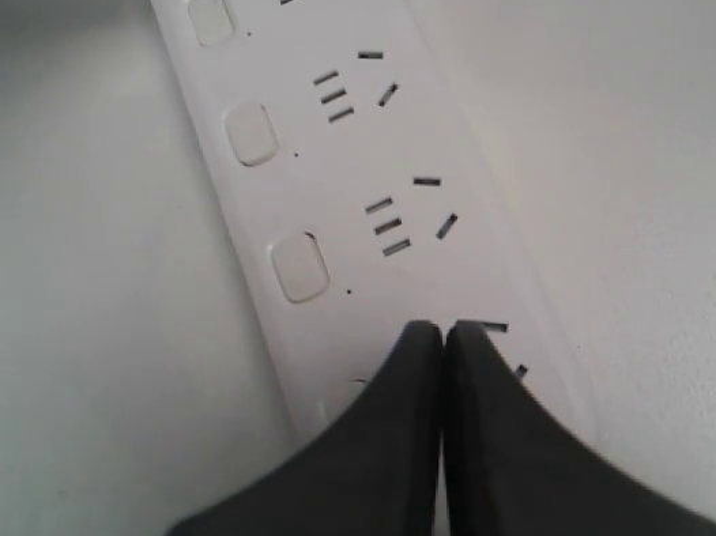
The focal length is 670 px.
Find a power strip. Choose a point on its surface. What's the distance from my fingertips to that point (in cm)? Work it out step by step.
Where the fingertips would meet: at (444, 405), depth ~ 12.0 cm
Power strip: at (364, 211), depth ~ 18.0 cm
Ahead = object depth - fingertip depth = 18.0 - 12.0 = 6.0 cm
Right of the fingertips ~ -2.1 cm
Down from the fingertips ~ -3.5 cm
Straight-line distance = sqrt(ahead**2 + right**2 + down**2) = sqrt(6.0**2 + (-2.1)**2 + (-3.5)**2) = 7.3 cm
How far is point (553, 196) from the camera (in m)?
0.201
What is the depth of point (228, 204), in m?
0.188
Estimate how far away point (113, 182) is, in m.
0.225
